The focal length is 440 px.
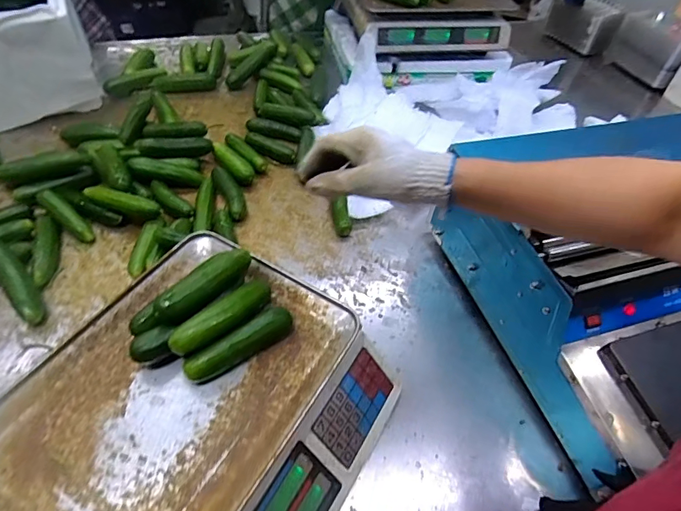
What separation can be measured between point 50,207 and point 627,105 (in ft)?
4.367

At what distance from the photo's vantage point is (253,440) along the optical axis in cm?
40.1

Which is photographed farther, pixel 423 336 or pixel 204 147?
pixel 204 147

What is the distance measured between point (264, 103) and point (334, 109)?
0.148 m

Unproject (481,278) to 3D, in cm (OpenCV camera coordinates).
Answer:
(19.7, 3.2, 61.6)

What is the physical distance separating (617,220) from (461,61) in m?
0.759

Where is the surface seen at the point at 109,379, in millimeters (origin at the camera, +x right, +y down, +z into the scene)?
(-228, 122, 433)

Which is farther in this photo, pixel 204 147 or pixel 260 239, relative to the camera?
pixel 204 147

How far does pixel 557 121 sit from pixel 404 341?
629 millimetres

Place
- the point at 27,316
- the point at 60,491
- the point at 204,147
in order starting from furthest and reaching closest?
1. the point at 204,147
2. the point at 27,316
3. the point at 60,491

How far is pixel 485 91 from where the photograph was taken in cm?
91.4

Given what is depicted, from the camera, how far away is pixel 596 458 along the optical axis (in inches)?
18.54

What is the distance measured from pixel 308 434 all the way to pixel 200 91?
0.850 m

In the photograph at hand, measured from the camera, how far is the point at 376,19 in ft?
3.005

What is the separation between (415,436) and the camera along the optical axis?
0.523 meters

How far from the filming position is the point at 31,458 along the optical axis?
38.1 centimetres

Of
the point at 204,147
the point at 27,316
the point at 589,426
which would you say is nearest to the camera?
the point at 589,426

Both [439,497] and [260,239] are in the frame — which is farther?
[260,239]

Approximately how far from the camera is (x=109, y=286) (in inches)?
25.08

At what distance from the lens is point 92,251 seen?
2.235 ft

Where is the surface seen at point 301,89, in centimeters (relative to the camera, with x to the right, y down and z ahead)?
(-8.9, -37.9, 100.4)

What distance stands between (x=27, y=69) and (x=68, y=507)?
0.803 metres

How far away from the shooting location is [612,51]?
3.870ft
